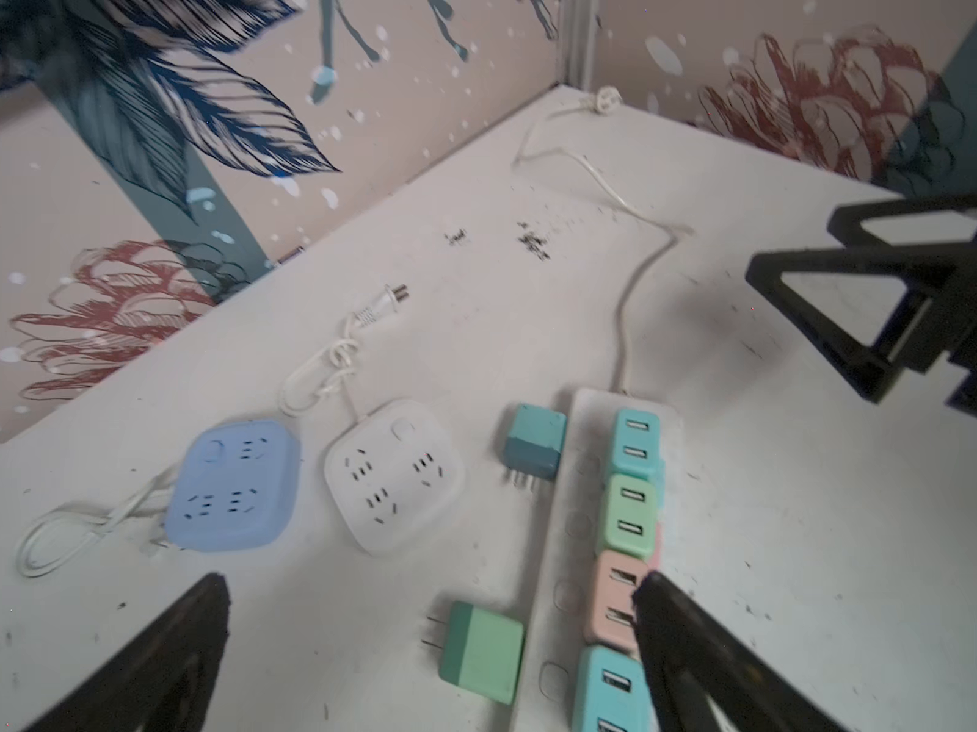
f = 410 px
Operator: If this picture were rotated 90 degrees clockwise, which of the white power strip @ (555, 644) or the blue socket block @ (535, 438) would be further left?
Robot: The white power strip.
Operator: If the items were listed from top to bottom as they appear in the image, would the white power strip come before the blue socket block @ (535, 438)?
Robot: No.
